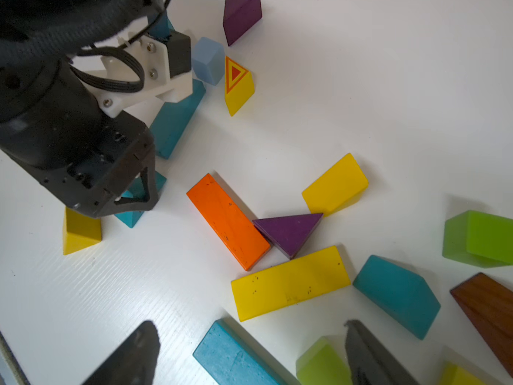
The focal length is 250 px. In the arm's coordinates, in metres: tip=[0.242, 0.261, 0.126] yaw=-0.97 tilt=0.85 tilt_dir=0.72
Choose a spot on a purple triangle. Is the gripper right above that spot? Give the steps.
Purple triangle: at (290, 231)
Where the gripper would land: (267, 319)
Offset right in the image ≈ 0.021 m
Offset up in the image ≈ 0.061 m
Image right, in the arm's axes = (cos(yaw), sin(yaw)) = (cos(-0.97), sin(-0.97)) = (0.565, -0.825)
Image up, in the arm's axes = (-sin(yaw), cos(yaw)) = (0.825, 0.565)
Move = offset right × image right + offset up × image up = 0.021 × (0.565, -0.825) + 0.061 × (0.825, 0.565) = (0.062, 0.017) m
Target = tip + move = (0.242, 0.261) + (0.062, 0.017) = (0.304, 0.278) m
Length of the move = √(0.062² + 0.017²) = 0.064 m
Lined up (within 0.02 m)? 0.064 ≥ 0.02, so no
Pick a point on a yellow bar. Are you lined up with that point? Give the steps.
Yellow bar: at (290, 282)
Where the gripper would land: (267, 319)
Offset right in the image ≈ 0.020 m
Offset up in the image ≈ 0.026 m
Image right, in the arm's axes = (cos(yaw), sin(yaw)) = (cos(-0.97), sin(-0.97)) = (0.565, -0.825)
Image up, in the arm's axes = (-sin(yaw), cos(yaw)) = (0.825, 0.565)
Move = offset right × image right + offset up × image up = 0.020 × (0.565, -0.825) + 0.026 × (0.825, 0.565) = (0.033, -0.002) m
Target = tip + move = (0.242, 0.261) + (0.033, -0.002) = (0.275, 0.259) m
Length of the move = √(0.033² + (-0.002)²) = 0.033 m
Lined up (within 0.02 m)? 0.033 ≥ 0.02, so no
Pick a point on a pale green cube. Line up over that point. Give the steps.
Pale green cube: at (323, 377)
Where the gripper would land: (267, 319)
Offset right in the image ≈ 0.037 m
Offset up in the image ≈ -0.030 m
Image right, in the arm's axes = (cos(yaw), sin(yaw)) = (cos(-0.97), sin(-0.97)) = (0.565, -0.825)
Image up, in the arm's axes = (-sin(yaw), cos(yaw)) = (0.825, 0.565)
Move = offset right × image right + offset up × image up = 0.037 × (0.565, -0.825) + (-0.030) × (0.825, 0.565) = (-0.004, -0.047) m
Target = tip + move = (0.242, 0.261) + (-0.004, -0.047) = (0.238, 0.214) m
Length of the move = √((-0.004)² + (-0.047)²) = 0.047 m
Lined up already (within 0.02 m)? 0.047 ≥ 0.02, so no
